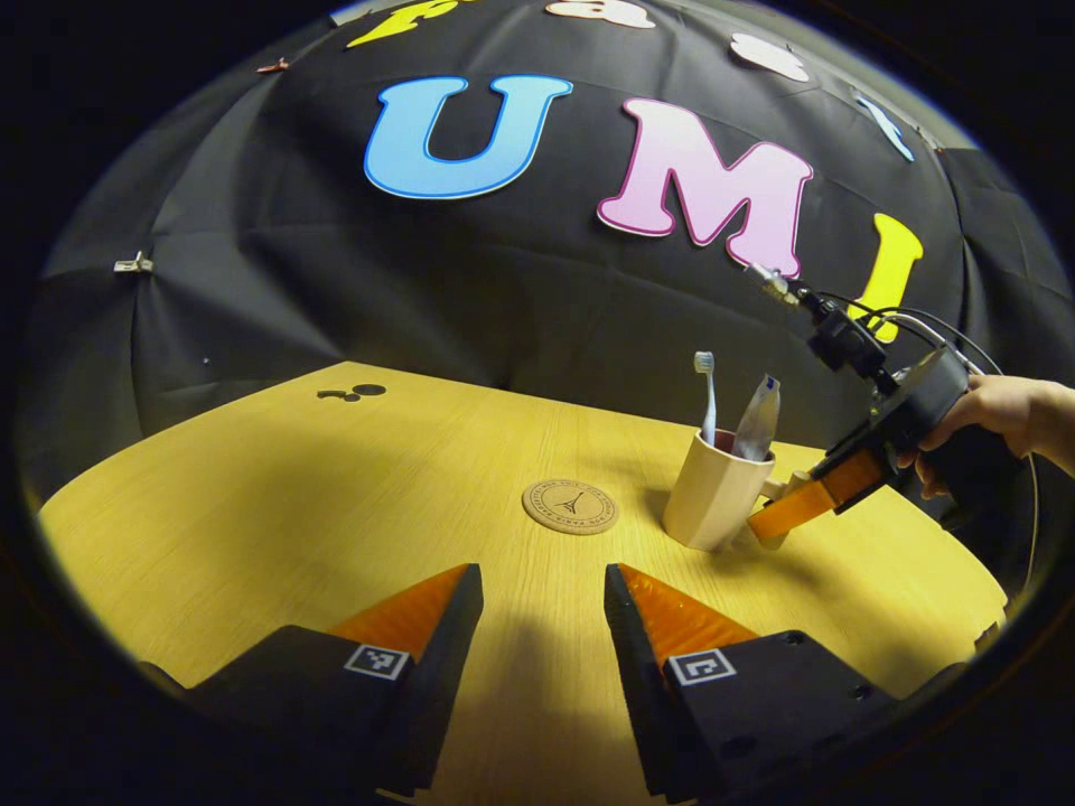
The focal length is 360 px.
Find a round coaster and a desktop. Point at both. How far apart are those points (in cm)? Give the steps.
Round coaster: at (570, 506), depth ≈ 31.2 cm
Desktop: at (306, 504), depth ≈ 23.5 cm
Offset in the image plane ≈ 21.8 cm
Depth offset = 31.2 − 23.5 = 7.7 cm
Distance = √(offset in the image plane² + depth offset²) = √(21.8² + 7.7²) = 23.1 cm
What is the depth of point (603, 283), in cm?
49.9
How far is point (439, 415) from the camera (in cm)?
46.1
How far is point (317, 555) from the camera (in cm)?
18.9
